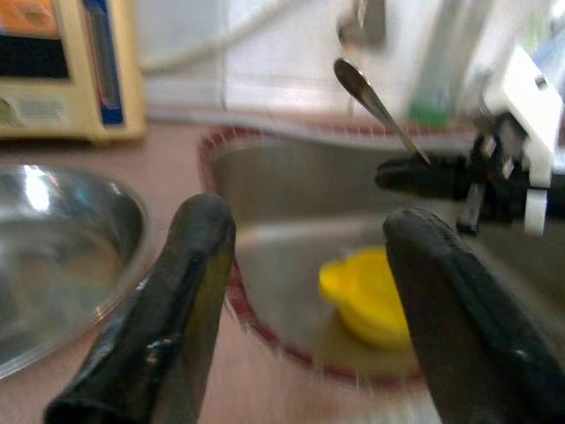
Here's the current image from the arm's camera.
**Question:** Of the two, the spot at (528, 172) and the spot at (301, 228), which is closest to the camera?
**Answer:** Of the spot at (528, 172) and the spot at (301, 228), the one in front from the camera's view is the spot at (528, 172).

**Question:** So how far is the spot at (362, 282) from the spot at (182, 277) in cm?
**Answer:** As the crow flies, the spot at (362, 282) to the spot at (182, 277) is 32.4 centimetres.

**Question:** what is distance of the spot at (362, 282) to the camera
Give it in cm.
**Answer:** The depth at the spot at (362, 282) is 36.7 centimetres.

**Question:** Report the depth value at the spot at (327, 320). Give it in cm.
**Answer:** The distance from the camera to the spot at (327, 320) is 37.5 centimetres.

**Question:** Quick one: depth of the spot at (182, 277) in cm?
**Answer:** From where the picture was taken, the spot at (182, 277) is about 6.5 centimetres away.

